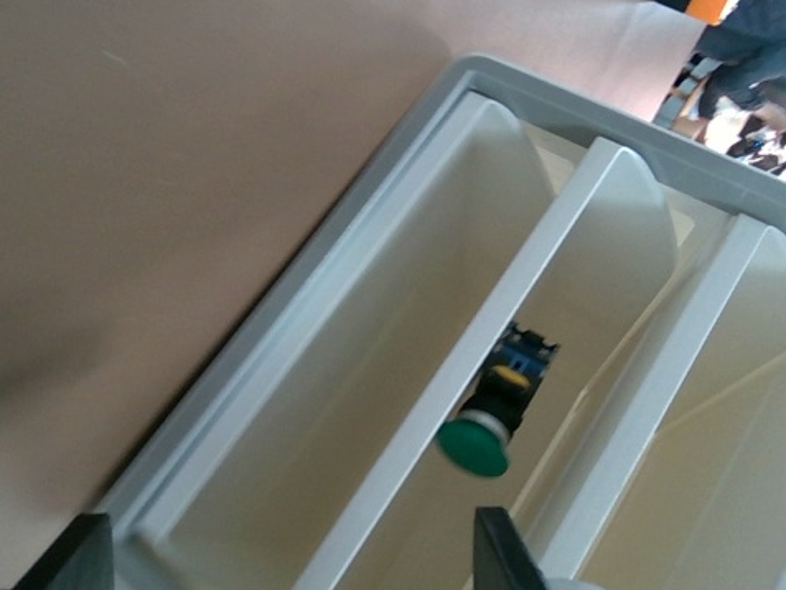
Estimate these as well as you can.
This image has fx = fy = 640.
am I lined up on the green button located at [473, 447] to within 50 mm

no

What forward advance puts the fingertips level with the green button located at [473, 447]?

About 99 mm, forward only.

